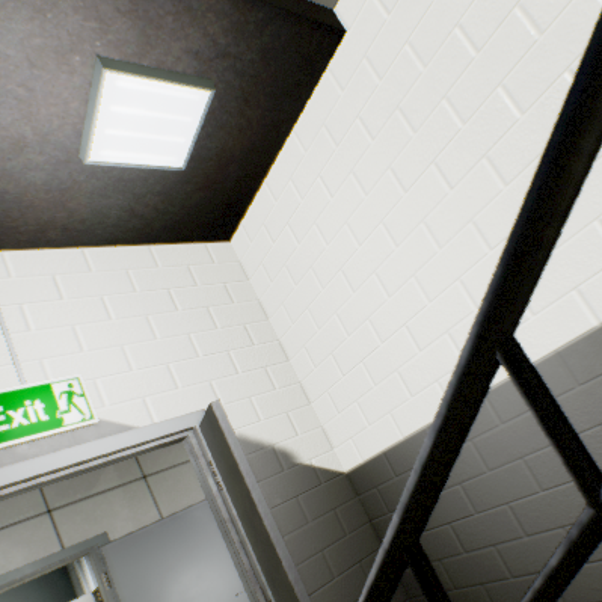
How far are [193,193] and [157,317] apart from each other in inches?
30.4

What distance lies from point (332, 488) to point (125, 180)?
2.10m

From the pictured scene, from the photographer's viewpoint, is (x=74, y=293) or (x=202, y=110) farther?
(x=74, y=293)

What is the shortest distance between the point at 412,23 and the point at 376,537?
2719 millimetres

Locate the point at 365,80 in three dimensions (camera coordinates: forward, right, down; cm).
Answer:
(252, 33, -106)

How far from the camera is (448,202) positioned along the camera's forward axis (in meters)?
2.20

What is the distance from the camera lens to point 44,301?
9.00 ft

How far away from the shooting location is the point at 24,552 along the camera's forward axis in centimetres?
463

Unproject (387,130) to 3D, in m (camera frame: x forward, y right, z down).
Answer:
(2.44, 0.43, -0.80)

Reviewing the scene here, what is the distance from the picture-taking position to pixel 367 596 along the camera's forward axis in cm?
70

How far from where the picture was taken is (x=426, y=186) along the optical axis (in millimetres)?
2292

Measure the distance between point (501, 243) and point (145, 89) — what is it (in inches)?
65.9

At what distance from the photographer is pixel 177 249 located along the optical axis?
339 cm

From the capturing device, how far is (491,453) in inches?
84.0

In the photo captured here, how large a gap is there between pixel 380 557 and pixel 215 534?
517 centimetres

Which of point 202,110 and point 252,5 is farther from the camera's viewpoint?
point 202,110

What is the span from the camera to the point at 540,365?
192cm

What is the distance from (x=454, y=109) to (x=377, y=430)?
167 cm

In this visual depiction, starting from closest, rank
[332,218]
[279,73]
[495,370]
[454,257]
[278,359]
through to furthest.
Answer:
[495,370]
[454,257]
[279,73]
[332,218]
[278,359]

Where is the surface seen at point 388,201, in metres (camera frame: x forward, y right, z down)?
(2.48, 0.45, -0.48)

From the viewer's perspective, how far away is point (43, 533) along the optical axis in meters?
4.78

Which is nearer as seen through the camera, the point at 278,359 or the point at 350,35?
the point at 350,35

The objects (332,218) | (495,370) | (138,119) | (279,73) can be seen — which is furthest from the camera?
(332,218)
